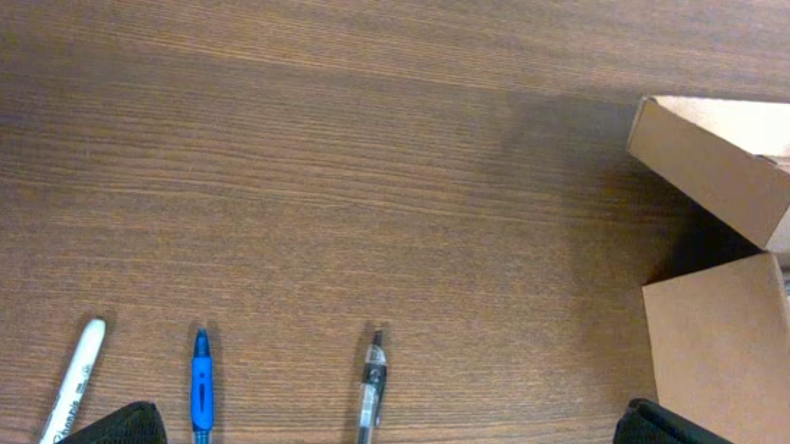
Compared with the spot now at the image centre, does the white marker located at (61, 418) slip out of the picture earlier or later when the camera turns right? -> earlier
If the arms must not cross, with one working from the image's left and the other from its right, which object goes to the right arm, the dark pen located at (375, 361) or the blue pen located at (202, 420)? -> the dark pen
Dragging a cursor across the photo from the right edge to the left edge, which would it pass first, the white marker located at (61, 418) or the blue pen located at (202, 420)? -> the blue pen
